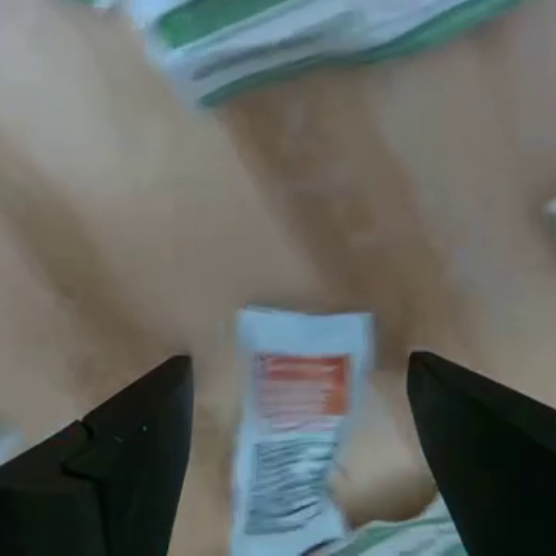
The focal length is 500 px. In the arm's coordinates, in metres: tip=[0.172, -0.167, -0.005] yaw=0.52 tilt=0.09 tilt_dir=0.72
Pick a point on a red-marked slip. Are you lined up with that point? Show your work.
Red-marked slip: at (292, 425)
Where the gripper would land: (297, 370)
Gap right in the picture ≈ -0.001 m
Gap up in the picture ≈ -0.013 m
Picture right, in the arm's axes = (cos(yaw), sin(yaw)) = (cos(0.52), sin(0.52)) = (0.868, 0.497)
Picture up, in the arm's axes = (-sin(yaw), cos(yaw)) = (-0.497, 0.868)
Move = gap right × picture right + gap up × picture up = -0.001 × (0.868, 0.497) + (-0.013) × (-0.497, 0.868) = (0.006, -0.012) m
Goal = tip + move = (0.172, -0.167) + (0.006, -0.012) = (0.178, -0.179) m
Length of the move = √(0.006² + (-0.012)²) = 0.013 m
Lined up (within 0.02 m)? 0.013 < 0.02, so yes
